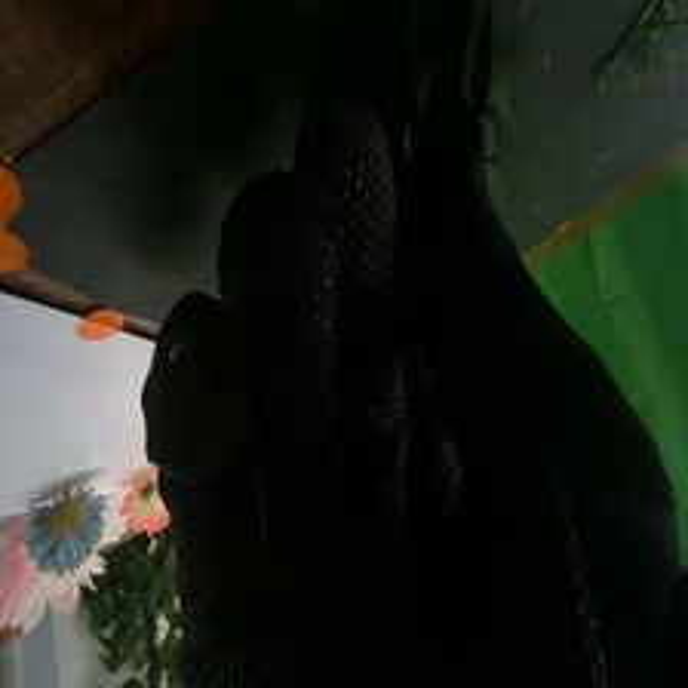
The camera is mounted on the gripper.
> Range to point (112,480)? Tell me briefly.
246 mm.
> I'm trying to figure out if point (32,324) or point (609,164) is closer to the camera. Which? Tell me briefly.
Point (32,324), I think.
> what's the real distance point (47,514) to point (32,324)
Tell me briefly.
Close to 168 mm.
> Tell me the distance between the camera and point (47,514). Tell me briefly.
Maybe 220 mm.
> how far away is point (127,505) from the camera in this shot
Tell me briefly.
Maybe 282 mm.
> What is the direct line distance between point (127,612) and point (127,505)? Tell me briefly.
~2719 mm
